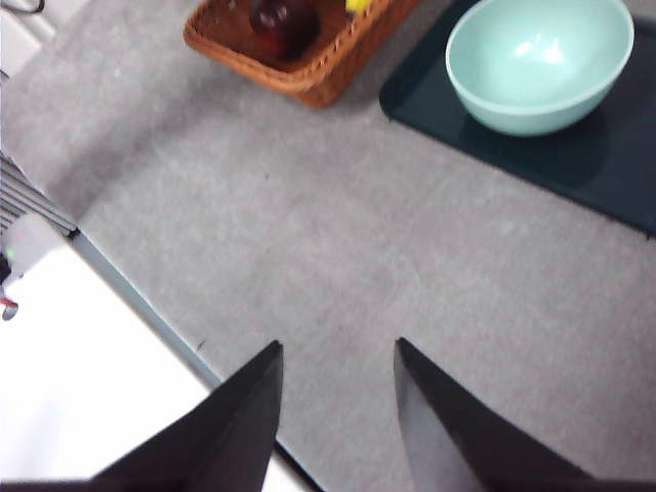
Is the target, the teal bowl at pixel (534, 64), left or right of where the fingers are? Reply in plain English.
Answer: From the hand's current position, the teal bowl at pixel (534, 64) is to the right.
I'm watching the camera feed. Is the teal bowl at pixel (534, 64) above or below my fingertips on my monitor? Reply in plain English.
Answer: In the photo, the teal bowl at pixel (534, 64) is above the fingertips.
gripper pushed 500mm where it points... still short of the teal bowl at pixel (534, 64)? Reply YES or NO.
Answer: NO
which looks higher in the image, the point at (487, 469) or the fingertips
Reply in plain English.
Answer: In the image, the fingertips appear higher than the point at (487, 469).
